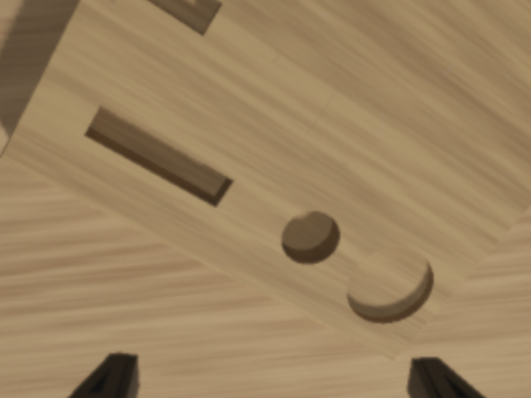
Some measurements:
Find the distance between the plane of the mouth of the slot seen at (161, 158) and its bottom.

roughly 1.0 centimeters

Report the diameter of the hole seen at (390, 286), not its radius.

roughly 3.1 centimeters

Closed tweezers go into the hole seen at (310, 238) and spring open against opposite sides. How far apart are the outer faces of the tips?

roughly 2.0 centimeters

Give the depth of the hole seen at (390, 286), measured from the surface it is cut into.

roughly 0.4 centimeters

